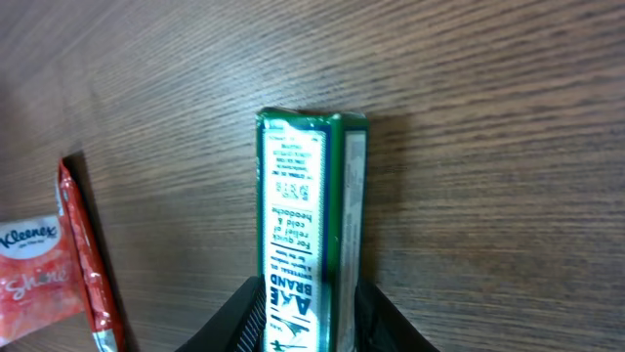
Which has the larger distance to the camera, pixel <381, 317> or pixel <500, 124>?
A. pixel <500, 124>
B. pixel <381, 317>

A

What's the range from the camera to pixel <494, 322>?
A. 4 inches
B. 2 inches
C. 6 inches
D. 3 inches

A

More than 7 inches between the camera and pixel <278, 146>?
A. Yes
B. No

B

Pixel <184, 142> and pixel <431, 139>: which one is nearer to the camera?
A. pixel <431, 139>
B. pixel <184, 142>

A

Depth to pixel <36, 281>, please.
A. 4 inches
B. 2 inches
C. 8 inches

C

